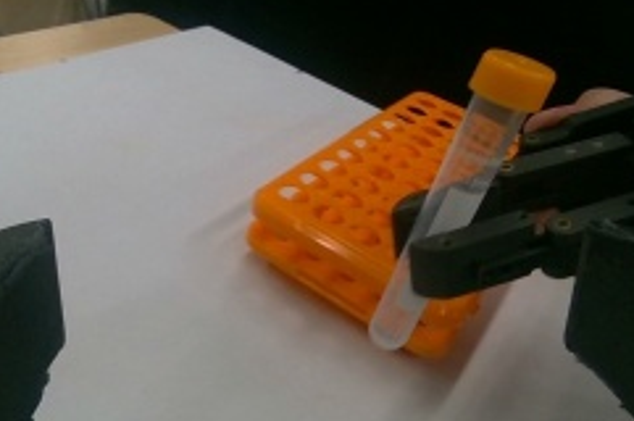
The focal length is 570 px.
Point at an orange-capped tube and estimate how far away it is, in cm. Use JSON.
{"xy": [511, 80], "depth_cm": 16.0}
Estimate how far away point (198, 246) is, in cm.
33.9
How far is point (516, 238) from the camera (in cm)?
18.0
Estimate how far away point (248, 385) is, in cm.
26.9
